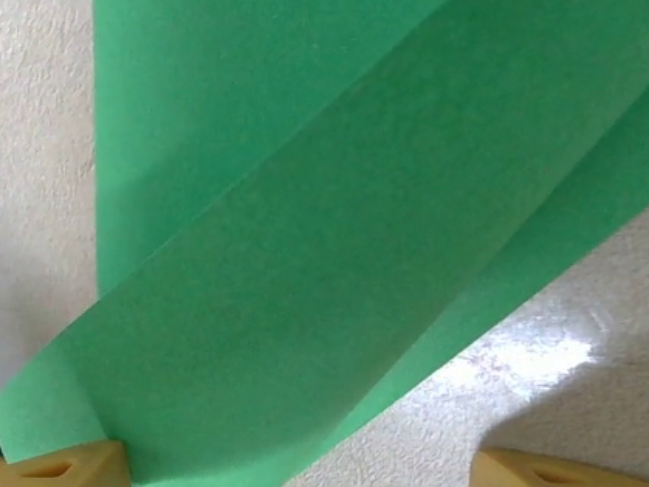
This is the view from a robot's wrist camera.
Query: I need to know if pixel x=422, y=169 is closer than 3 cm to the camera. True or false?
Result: False
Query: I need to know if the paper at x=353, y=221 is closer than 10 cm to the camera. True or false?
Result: True
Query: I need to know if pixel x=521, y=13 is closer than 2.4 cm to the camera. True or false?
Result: False
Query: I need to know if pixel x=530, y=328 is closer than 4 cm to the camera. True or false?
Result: False
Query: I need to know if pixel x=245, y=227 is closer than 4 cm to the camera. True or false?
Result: False
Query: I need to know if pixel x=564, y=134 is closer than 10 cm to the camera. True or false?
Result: True
